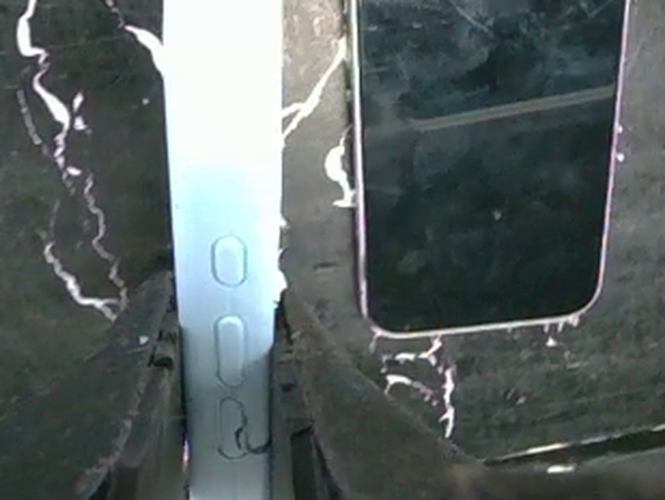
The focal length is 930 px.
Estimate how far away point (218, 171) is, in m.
0.099
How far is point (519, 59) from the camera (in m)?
0.242
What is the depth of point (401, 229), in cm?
26.3
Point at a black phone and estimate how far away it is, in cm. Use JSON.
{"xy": [487, 50], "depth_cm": 24.1}
